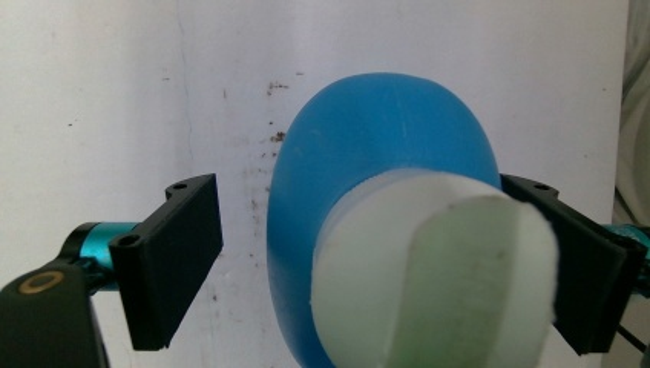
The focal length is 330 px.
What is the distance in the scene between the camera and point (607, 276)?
66mm

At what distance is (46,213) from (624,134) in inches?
20.91

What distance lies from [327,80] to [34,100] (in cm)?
19.3

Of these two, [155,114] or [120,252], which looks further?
[155,114]

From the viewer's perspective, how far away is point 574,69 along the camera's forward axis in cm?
23.0

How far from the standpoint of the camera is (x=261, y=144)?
0.227 m

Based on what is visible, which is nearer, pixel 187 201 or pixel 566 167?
pixel 187 201

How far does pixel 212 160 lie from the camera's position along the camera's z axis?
0.226 m

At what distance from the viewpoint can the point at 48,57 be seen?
0.214m

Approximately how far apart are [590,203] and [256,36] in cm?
26.6

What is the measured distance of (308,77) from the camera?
22.2 cm

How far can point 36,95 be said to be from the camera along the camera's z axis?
0.711ft

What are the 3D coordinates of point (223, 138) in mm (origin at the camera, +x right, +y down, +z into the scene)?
(-69, -31, 225)

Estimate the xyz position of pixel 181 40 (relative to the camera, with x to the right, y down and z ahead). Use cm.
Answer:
(-9.4, -9.4, 21.6)

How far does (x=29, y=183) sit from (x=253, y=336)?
7.34 inches

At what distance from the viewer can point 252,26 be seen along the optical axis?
8.55 inches
